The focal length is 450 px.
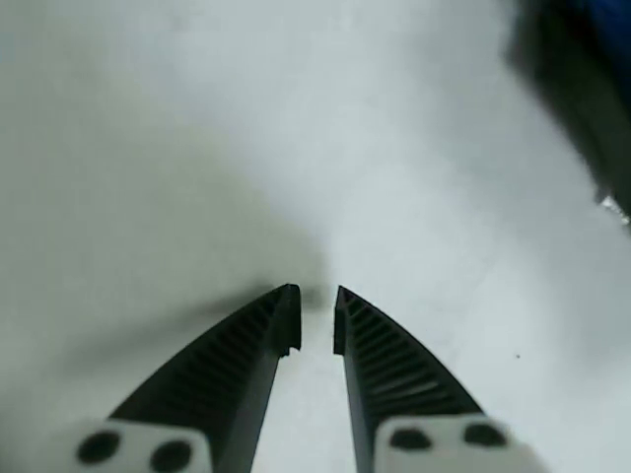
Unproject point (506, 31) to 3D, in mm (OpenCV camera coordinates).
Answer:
(61, -62, 139)

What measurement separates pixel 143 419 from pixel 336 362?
65mm

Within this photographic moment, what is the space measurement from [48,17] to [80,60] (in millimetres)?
11

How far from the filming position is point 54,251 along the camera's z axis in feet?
0.360

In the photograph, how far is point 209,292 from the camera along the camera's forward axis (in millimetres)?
121

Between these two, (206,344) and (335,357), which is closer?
(206,344)

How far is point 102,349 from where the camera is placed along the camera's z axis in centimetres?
11.5

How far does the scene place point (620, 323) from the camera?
166 millimetres

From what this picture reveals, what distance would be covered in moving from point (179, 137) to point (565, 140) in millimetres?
124

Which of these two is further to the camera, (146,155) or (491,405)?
(491,405)

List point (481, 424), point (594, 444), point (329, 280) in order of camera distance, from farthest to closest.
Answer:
point (594, 444)
point (329, 280)
point (481, 424)

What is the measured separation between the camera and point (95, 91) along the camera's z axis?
109 millimetres

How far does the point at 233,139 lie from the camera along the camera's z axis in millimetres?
119

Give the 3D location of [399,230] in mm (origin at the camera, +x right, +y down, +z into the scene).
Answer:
(27, 0, 136)

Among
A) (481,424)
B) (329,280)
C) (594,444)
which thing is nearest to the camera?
(481,424)

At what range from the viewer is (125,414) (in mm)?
82

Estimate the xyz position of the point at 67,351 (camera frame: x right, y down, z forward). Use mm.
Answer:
(-61, 30, 112)

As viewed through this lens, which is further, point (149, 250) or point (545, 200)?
point (545, 200)

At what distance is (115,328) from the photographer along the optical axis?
115 mm

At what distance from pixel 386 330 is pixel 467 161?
6.4 cm

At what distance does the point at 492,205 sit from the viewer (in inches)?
5.69

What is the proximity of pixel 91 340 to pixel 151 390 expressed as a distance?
35 millimetres

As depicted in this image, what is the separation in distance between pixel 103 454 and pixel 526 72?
5.95 inches
